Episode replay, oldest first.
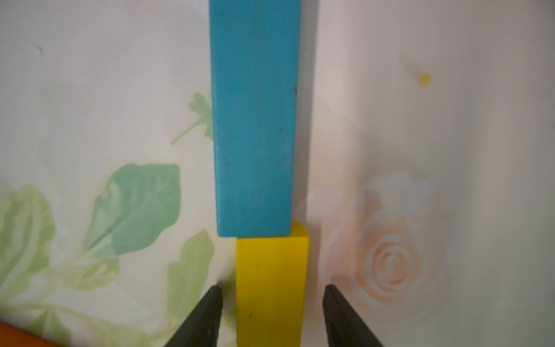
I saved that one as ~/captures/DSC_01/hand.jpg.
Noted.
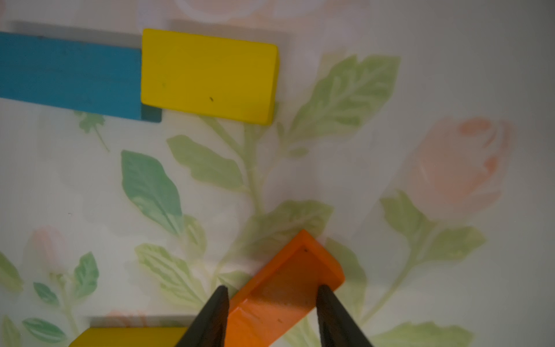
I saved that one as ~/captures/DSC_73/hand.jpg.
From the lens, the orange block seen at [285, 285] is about 9.4cm away.
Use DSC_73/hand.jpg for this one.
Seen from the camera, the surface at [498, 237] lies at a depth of 9.5cm.
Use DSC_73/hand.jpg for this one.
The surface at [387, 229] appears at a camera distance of 10.1cm.
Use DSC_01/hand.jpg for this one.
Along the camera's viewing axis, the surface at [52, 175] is 8.0cm out.
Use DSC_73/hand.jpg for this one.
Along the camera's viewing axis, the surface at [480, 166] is 9.0cm out.
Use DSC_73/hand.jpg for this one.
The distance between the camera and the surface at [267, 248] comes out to 10.9cm.
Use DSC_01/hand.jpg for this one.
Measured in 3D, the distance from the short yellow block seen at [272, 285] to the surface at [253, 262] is 1.3cm.
